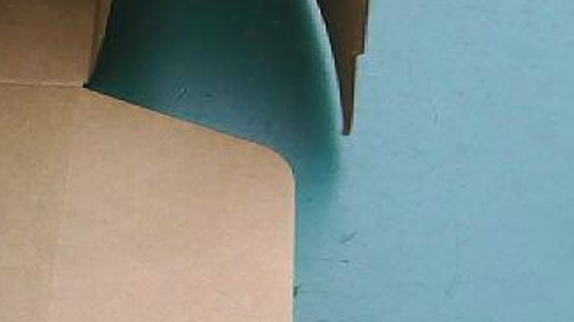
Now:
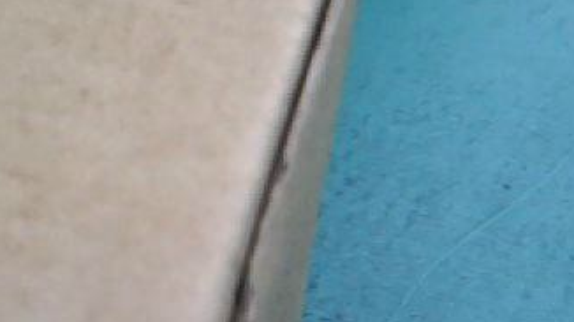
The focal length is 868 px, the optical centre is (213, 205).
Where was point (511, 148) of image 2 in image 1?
out of view
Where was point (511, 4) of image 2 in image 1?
out of view
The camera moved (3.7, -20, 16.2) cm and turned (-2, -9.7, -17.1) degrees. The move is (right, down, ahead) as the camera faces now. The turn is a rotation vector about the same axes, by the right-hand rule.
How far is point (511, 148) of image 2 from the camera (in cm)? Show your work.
Match in image 1: out of view, so can't triangulate
Depth ~ 29.6 cm
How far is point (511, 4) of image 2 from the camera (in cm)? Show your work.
Match in image 1: out of view, so can't triangulate
Depth ~ 32.0 cm
